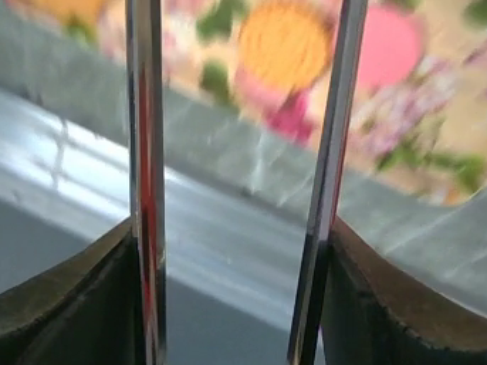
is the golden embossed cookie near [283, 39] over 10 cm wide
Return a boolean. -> false
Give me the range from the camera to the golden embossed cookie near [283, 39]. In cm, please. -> 28.3 cm
